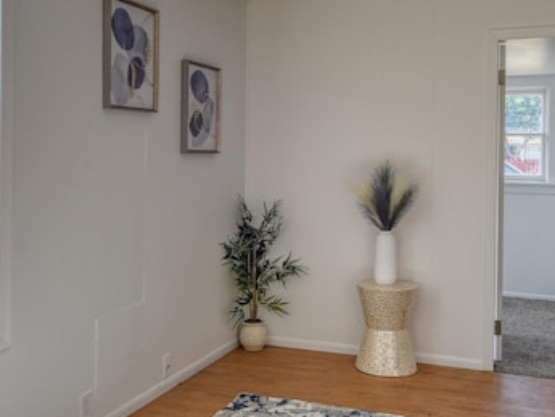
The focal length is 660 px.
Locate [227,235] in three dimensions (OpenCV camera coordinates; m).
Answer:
(-0.32, 0.17, 4.24)

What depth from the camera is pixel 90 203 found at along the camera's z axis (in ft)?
9.53

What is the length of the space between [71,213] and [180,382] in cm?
135

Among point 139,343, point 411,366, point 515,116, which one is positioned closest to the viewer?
point 139,343

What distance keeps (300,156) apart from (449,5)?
1.33m

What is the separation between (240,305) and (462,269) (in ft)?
4.67

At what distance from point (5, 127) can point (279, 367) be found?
229 centimetres

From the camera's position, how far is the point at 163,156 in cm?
346

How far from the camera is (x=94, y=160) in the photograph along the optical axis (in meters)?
2.91

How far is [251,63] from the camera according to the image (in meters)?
4.44

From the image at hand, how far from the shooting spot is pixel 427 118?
4.07 m

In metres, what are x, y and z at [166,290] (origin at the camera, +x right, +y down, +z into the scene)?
(-0.59, 0.43, 3.56)

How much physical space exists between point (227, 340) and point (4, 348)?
2016 mm

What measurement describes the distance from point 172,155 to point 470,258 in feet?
6.19

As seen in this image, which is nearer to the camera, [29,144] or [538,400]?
[29,144]

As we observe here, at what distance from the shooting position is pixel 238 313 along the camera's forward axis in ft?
14.4

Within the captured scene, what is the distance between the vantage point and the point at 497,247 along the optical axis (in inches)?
158

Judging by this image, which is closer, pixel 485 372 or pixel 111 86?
pixel 111 86

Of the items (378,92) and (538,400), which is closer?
(538,400)

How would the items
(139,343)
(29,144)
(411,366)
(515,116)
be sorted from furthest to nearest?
(515,116) > (411,366) > (139,343) > (29,144)

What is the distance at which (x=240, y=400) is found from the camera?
3455 millimetres

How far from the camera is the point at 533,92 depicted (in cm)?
621

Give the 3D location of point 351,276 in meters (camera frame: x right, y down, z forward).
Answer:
(0.48, 0.43, 4.32)
